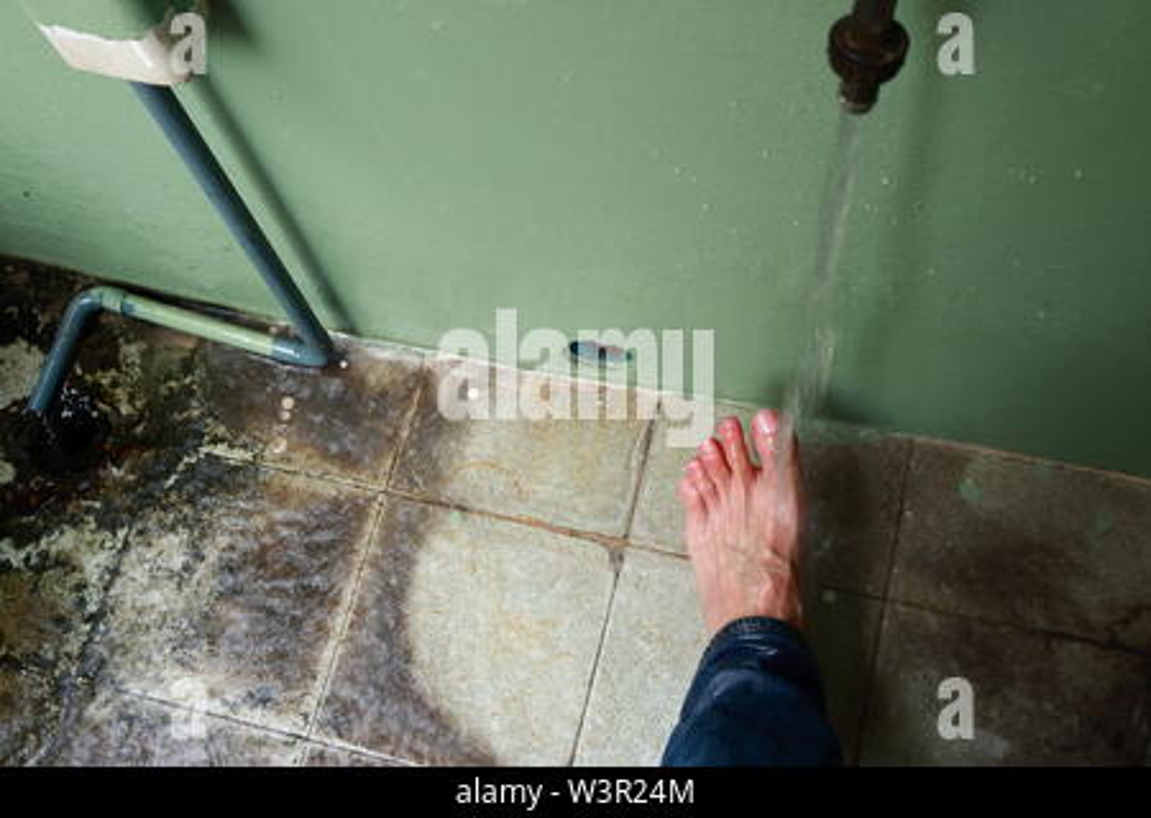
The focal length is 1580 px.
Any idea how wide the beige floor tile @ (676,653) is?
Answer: about 0.23 meters
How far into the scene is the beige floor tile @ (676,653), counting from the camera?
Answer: about 1.31 meters
